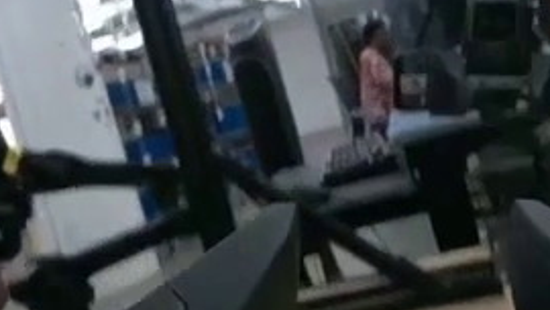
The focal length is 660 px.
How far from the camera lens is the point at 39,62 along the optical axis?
11.866 ft

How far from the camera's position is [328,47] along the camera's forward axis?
4.019m

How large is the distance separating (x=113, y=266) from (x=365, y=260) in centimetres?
33.5

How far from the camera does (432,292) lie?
0.764 meters

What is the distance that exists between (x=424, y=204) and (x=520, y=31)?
2.154 ft

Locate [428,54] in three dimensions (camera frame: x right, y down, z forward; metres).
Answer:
(0.141, -0.092, 0.587)

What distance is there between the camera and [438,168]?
1.176m

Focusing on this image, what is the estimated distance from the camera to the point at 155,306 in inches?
2.79

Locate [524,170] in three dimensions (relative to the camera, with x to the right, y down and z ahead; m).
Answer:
(0.267, 0.016, 0.682)

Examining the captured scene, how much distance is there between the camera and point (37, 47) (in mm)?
3618

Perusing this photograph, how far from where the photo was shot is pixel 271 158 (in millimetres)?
1920

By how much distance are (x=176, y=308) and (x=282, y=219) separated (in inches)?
1.22

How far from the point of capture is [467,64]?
0.573m

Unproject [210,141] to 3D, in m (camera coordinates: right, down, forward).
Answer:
(-0.071, -0.016, 0.769)

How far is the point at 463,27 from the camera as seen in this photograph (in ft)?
2.096
